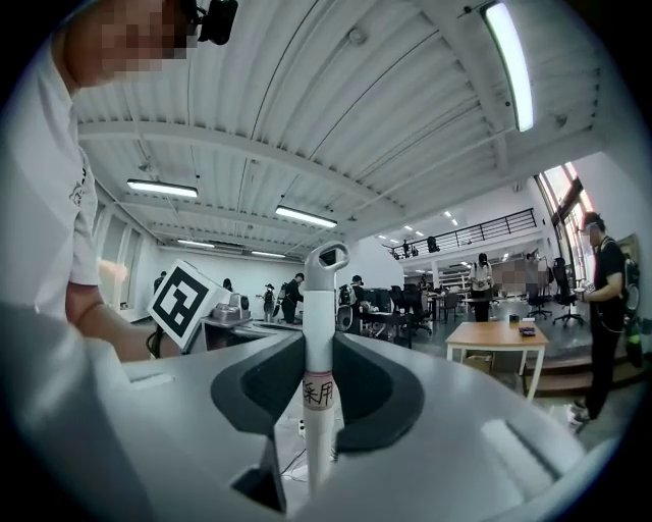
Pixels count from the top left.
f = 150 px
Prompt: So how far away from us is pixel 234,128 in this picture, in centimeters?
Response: 120.9 centimeters, roughly.

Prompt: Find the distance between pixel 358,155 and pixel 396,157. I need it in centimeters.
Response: They're about 50.3 centimeters apart.

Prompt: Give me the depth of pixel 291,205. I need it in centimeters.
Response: Looks like 271.1 centimeters.

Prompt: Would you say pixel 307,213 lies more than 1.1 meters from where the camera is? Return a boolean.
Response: true

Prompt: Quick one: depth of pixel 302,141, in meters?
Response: Approximately 1.467 meters.

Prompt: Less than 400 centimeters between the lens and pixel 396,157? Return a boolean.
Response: true

